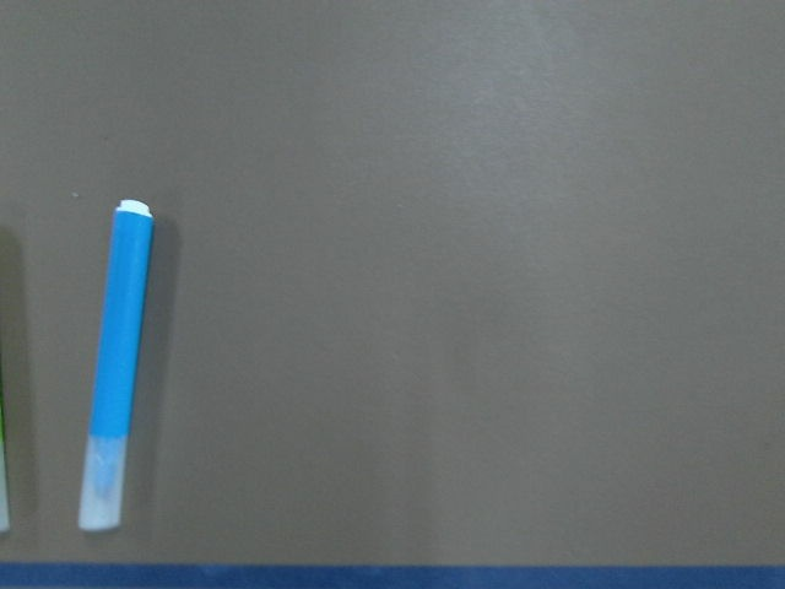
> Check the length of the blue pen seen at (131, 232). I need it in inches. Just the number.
5.8
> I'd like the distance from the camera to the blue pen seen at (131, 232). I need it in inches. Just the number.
9.9
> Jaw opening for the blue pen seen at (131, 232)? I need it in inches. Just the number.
0.7
